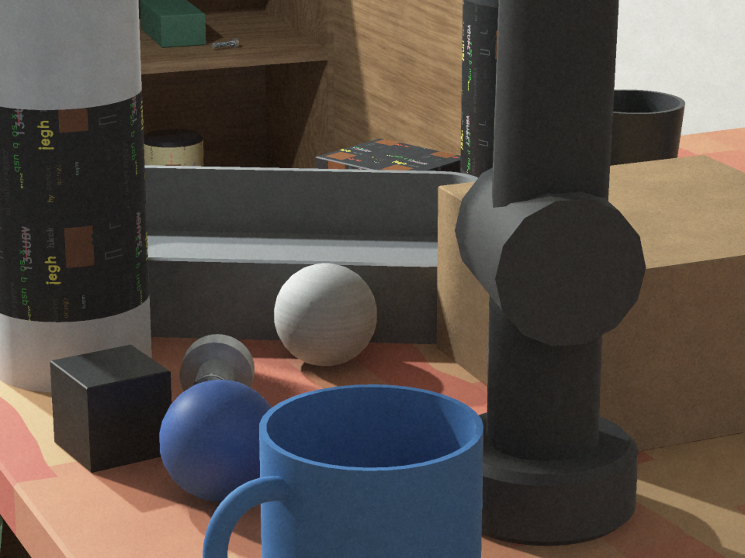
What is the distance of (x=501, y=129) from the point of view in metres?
0.87

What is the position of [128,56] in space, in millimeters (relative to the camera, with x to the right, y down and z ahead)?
(-127, -115, 1049)

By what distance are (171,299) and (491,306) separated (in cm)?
30.2

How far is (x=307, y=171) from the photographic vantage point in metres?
1.33

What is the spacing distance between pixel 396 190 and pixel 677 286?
1.233ft

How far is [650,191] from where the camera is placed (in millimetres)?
1104

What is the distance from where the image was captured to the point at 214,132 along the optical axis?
2620 mm

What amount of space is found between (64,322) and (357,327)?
156mm

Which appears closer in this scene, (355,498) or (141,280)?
(355,498)

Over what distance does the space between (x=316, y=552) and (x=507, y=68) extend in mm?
222

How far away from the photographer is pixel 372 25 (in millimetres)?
2256

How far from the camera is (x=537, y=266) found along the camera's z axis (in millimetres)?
864

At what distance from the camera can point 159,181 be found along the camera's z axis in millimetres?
1340

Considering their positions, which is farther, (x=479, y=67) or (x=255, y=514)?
(x=479, y=67)

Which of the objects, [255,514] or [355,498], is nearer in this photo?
[355,498]

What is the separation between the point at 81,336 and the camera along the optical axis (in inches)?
42.22

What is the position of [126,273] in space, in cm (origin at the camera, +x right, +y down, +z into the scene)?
(-13.1, -0.3, 107.8)
